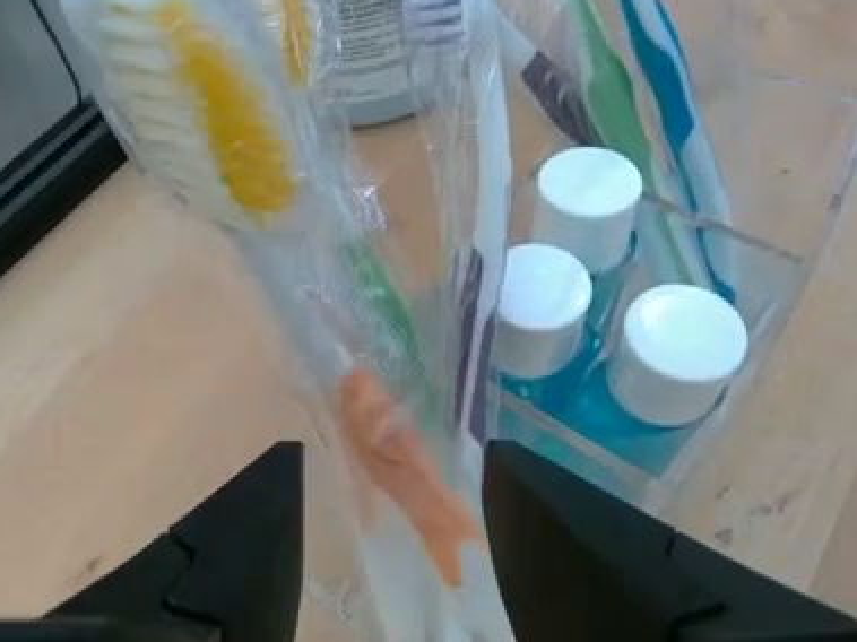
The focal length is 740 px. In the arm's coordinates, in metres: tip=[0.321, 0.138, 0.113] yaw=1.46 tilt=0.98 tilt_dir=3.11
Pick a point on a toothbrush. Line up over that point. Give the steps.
Toothbrush: pixel (656, 44)
Where the gripper would land: (400, 552)
Gap right in the picture ≈ 0.065 m
Gap up in the picture ≈ 0.101 m
Picture right, in the arm's axes = (cos(yaw), sin(yaw)) = (cos(1.46), sin(1.46)) = (0.111, 0.994)
Picture up, in the arm's axes = (-sin(yaw), cos(yaw)) = (-0.994, 0.111)
Move = gap right × picture right + gap up × picture up = 0.065 × (0.111, 0.994) + 0.101 × (-0.994, 0.111) = (-0.093, 0.076) m
Goal = tip + move = (0.321, 0.138) + (-0.093, 0.076) = (0.228, 0.214) m
Distance to move = √((-0.093)² + 0.076²) = 0.120 m
Lined up before moving (within 0.02 m)? 0.120 ≥ 0.02, so no
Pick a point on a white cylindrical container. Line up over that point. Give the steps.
White cylindrical container: pixel (674, 362)
Where the gripper would land: (400, 552)
Gap right in the picture ≈ 0.054 m
Gap up in the picture ≈ 0.028 m
Picture right, in the arm's axes = (cos(yaw), sin(yaw)) = (cos(1.46), sin(1.46)) = (0.111, 0.994)
Picture up, in the arm's axes = (-sin(yaw), cos(yaw)) = (-0.994, 0.111)
Move = gap right × picture right + gap up × picture up = 0.054 × (0.111, 0.994) + 0.028 × (-0.994, 0.111) = (-0.022, 0.057) m
Goal = tip + move = (0.321, 0.138) + (-0.022, 0.057) = (0.299, 0.195) m
Distance to move = √((-0.022)² + 0.057²) = 0.061 m
Lined up before moving (within 0.02 m)? 0.061 ≥ 0.02, so no
